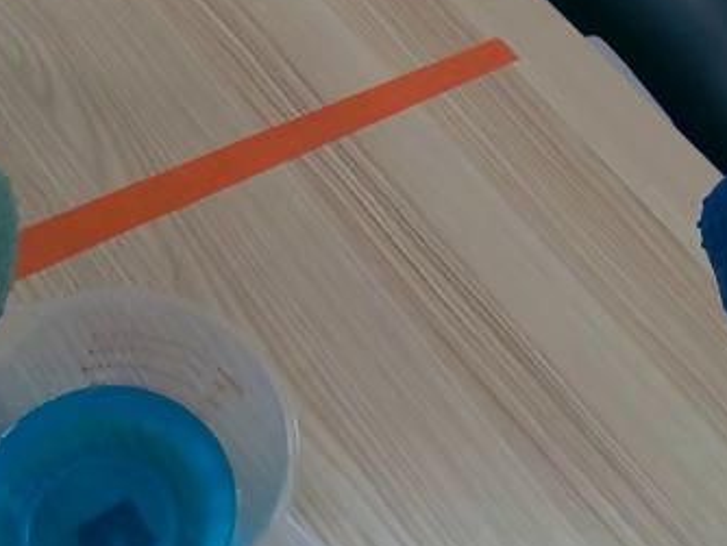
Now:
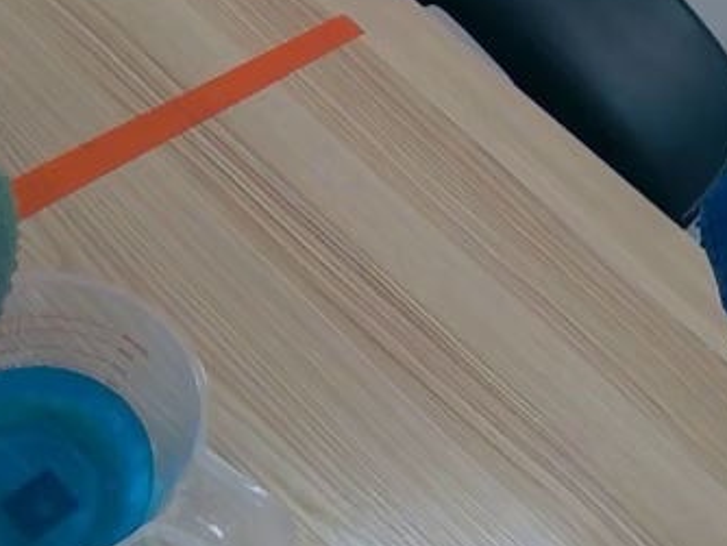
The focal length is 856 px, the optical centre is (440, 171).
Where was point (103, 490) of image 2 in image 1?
[181, 531]
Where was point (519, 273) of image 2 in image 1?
[664, 339]
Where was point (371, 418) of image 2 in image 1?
[481, 486]
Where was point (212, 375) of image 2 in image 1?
[315, 415]
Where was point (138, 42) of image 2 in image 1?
[282, 51]
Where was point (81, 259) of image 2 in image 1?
[195, 273]
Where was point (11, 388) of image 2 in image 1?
[102, 406]
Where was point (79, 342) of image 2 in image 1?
[172, 369]
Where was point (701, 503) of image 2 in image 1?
out of view
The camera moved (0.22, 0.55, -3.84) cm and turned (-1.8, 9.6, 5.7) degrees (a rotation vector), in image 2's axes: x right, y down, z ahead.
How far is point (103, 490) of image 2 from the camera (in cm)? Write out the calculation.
Match in image 1: (181, 531)
Lens distortion: small
Corrected for the turn = (181, 531) rotated by (1.8, -9.6, -5.7) degrees = (58, 554)
Disparity in y = 554 - 490 = 64 px
Pixels from centre = 554 - 171 = 383 px
Depth = (focal length × move down - pixels from centre × move ahead) / disparity = (856 × 0.55 - 383 × (-3.84)) / 64 = (470.8 - (-1470.72)) / 64 = 1941.52 / 64 = 30.3 cm
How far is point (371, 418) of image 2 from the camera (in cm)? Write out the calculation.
Match in image 1: (481, 486)
Lens distortion: small
Corrected for the turn = (481, 486) rotated by (1.8, -9.6, -5.7) degrees = (367, 458)
Disparity in y = 458 - 418 = 40 px
Pixels from centre = 458 - 171 = 287 px
Depth = (focal length × move down - pixels from centre × move ahead) / disparity = (856 × 0.55 - 287 × (-3.84)) / 40 = (470.8 - (-1102.08)) / 40 = 1572.88 / 40 = 39.3 cm
